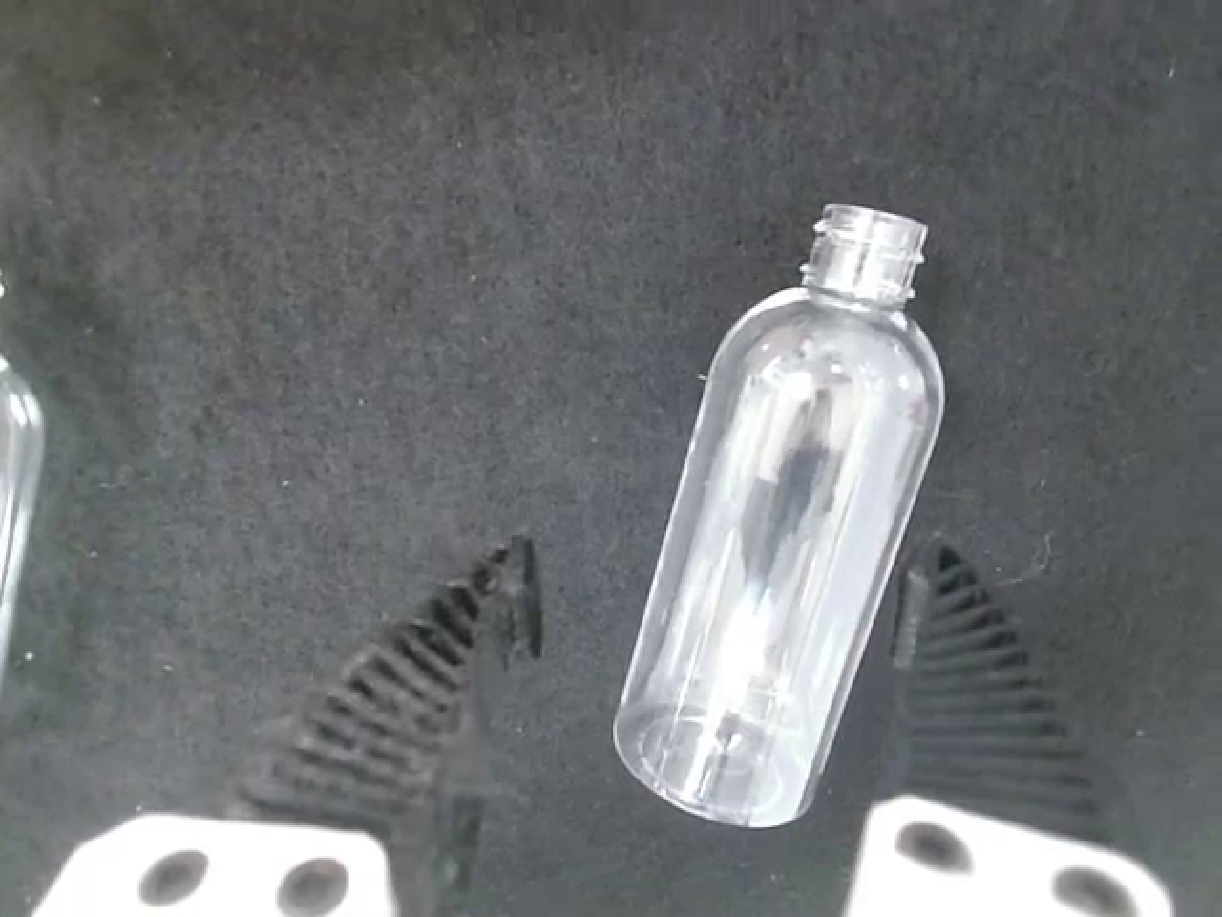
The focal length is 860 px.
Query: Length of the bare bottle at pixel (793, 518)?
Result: 10.7 cm
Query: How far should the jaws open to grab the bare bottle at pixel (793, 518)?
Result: 4.0 cm
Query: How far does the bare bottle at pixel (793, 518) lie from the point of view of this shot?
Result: 14.6 cm
